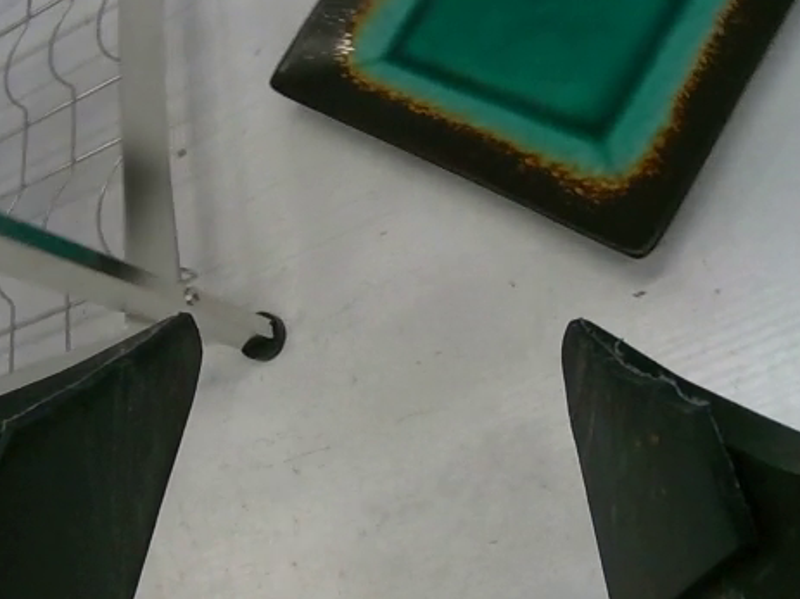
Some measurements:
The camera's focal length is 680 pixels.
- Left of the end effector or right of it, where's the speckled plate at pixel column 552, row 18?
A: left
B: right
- B
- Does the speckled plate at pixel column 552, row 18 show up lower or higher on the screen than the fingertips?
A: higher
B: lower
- A
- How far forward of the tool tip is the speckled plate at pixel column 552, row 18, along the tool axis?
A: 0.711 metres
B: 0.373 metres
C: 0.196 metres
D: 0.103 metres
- C
